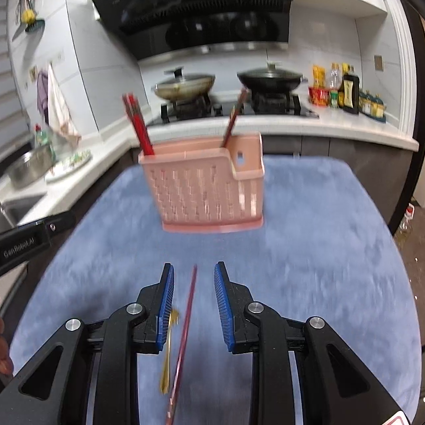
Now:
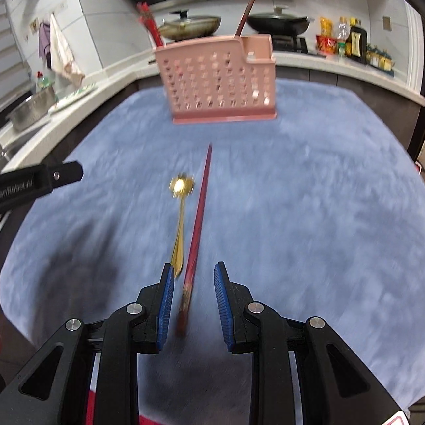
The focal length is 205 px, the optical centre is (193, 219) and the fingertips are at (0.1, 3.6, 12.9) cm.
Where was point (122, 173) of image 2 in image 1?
[116, 288]
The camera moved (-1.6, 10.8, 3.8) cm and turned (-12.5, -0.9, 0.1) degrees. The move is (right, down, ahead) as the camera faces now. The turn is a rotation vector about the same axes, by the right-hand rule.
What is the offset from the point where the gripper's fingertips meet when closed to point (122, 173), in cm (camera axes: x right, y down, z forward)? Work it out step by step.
Same point in image 1: (116, 288)
Lens distortion: too large to triangulate
Depth ≈ 28.1 cm
Right of the camera ≈ -10.4 cm
Down from the camera ≈ -6.7 cm
Offset = (right, down, depth) - fingertips = (-10.4, -6.7, 28.1) - (0.1, 3.6, 12.9) = (-10.5, -10.3, 15.2) cm
Would closing now pinch that exact spot? no
